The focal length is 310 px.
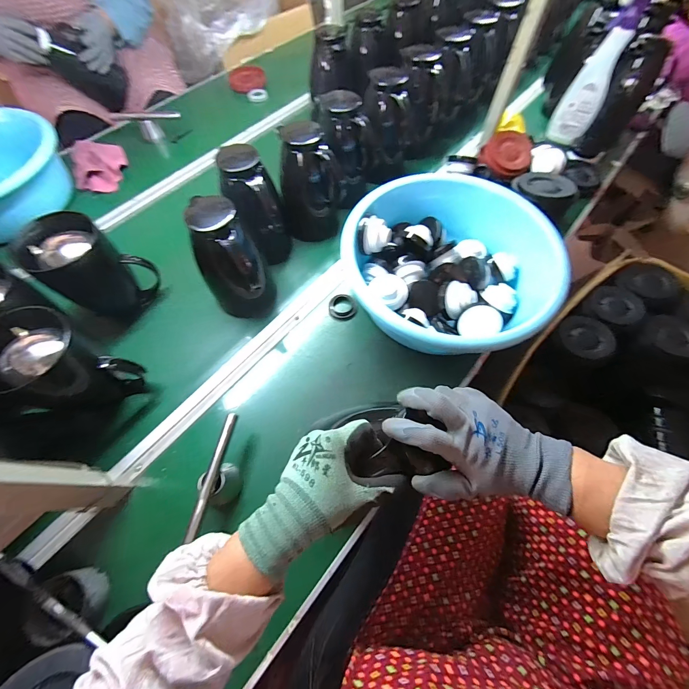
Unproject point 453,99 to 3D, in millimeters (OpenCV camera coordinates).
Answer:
(287, -643, 811)

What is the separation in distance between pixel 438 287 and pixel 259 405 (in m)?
0.400

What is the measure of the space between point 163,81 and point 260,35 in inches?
14.24

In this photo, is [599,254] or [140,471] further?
[599,254]

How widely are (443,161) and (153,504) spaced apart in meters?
0.972

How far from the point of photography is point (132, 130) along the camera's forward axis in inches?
33.41

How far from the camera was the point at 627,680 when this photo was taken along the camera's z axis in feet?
1.002

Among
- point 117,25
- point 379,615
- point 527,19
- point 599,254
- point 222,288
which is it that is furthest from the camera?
point 599,254

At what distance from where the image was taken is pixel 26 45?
2.628 ft

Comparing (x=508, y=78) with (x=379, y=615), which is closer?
(x=379, y=615)

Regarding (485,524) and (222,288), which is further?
(222,288)

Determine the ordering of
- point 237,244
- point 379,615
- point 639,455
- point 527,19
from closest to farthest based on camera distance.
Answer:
point 639,455, point 379,615, point 237,244, point 527,19

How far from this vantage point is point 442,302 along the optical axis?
1.876 ft

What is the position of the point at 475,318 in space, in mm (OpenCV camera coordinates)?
(234, -46, 550)

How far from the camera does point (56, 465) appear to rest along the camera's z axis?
0.402 metres

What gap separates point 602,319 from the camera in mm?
705

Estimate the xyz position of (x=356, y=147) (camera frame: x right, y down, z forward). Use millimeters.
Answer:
(25, -429, 670)

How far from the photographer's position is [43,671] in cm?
34.2

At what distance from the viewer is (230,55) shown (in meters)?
1.048

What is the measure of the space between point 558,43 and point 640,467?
4.389 feet

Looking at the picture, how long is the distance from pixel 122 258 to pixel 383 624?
68.1cm

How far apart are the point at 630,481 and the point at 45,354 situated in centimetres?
69.6

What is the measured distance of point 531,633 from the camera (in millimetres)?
358
